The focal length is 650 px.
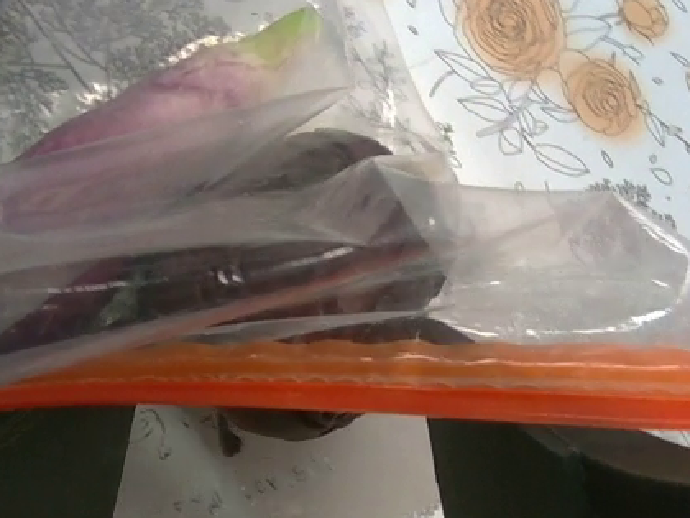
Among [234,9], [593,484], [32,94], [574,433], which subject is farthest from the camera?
[234,9]

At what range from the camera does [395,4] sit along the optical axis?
20.7 centimetres

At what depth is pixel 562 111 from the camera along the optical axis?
0.726 feet

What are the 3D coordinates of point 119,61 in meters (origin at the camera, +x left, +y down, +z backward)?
(0.063, -0.055, -0.175)

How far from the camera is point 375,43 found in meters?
0.202

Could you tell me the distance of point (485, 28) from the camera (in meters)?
0.217

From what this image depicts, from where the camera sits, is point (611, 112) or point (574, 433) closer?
point (574, 433)

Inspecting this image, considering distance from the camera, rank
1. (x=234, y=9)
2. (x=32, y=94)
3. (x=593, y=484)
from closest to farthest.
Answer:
(x=593, y=484) < (x=32, y=94) < (x=234, y=9)

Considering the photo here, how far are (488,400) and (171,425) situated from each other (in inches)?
3.78

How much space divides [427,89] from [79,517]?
0.157 metres

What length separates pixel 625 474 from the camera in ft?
0.214

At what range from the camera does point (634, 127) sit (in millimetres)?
230

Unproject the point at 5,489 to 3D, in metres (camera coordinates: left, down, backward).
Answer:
(0.041, 0.028, -0.074)

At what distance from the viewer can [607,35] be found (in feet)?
0.764

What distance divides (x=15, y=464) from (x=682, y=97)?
0.796 ft

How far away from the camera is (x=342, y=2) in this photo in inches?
7.90

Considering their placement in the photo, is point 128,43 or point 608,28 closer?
point 128,43

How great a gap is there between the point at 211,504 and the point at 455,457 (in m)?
0.076

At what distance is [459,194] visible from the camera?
199 millimetres

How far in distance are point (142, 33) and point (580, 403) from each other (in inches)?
5.88

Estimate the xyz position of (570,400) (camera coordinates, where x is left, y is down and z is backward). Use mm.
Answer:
(-32, 20, -97)

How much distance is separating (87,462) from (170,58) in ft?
0.388

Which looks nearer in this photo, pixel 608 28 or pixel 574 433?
pixel 574 433
